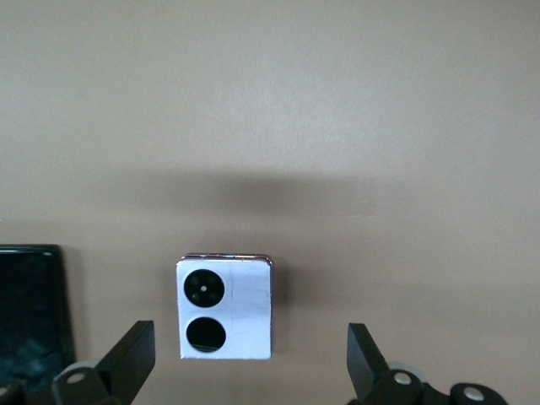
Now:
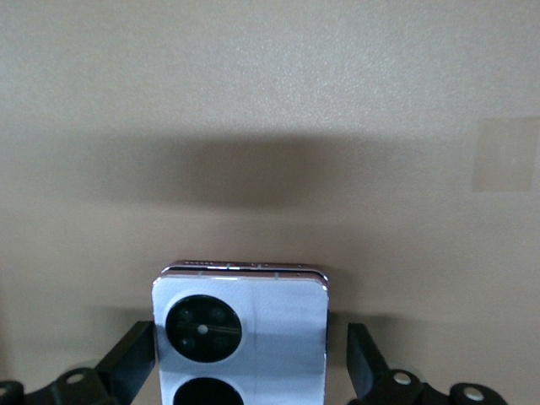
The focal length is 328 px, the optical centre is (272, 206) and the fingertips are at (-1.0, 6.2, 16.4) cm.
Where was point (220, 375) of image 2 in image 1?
[212, 315]
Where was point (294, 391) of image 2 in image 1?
[254, 324]
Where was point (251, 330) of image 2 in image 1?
[229, 288]
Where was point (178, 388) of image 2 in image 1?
[189, 324]
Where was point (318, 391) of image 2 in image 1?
[267, 325]
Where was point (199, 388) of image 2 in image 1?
[201, 323]
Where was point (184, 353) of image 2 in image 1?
[193, 303]
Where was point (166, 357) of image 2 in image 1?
[183, 305]
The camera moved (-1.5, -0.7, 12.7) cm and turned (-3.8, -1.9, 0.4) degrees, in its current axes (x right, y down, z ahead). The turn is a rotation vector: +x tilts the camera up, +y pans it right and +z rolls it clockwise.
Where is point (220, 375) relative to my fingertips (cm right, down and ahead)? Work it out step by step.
Same point in image 1: (212, 315)
Lens distortion: small
Without the rotation = (212, 315) rotated by (3.8, 1.9, -0.4) degrees = (225, 291)
Shift in y = 291 - 375 = -84 px
Pixels from centre = 291 - 206 = 85 px
Depth = (focal length · move down - pixels from centre · move ahead) / shift = (328 · (-0.7) - 85 · 12.7) / (-84) = (-229.6 - 1079.5) / (-84) = -1309.1 / (-84) = 15.6 cm
Right of the camera = (x - centre x) · depth / focal length = (220 - 272) · 15.6 / 328 = -2.5 cm
Down from the camera = (y - centre y) · depth / focal length = (375 - 206) · 15.6 / 328 = 8.0 cm
Offset = (right, down, depth) - fingertips = (-2.5, 8.0, 15.6) - (-1.0, 6.2, 16.4) = (-1.5, 1.8, -0.8) cm
Between the fingers? maybe
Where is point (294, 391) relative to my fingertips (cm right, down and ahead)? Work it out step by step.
Same point in image 1: (254, 324)
Lens distortion: small
Without the rotation = (254, 324) rotated by (3.8, 1.9, -0.4) degrees = (266, 300)
Shift in y = 300 - 391 = -91 px
Pixels from centre = 300 - 206 = 94 px
Depth = (focal length · move down - pixels from centre · move ahead) / shift = (328 · (-0.7) - 94 · 12.7) / (-91) = (-229.6 - 1193.8) / (-91) = -1423.4 / (-91) = 15.6 cm
Right of the camera = (x - centre x) · depth / focal length = (294 - 272) · 15.6 / 328 = 1.0 cm
Down from the camera = (y - centre y) · depth / focal length = (391 - 206) · 15.6 / 328 = 8.8 cm
Offset = (right, down, depth) - fingertips = (1.0, 8.8, 15.6) - (-1.0, 6.2, 16.4) = (2.0, 2.6, -0.8) cm
Between the fingers? no
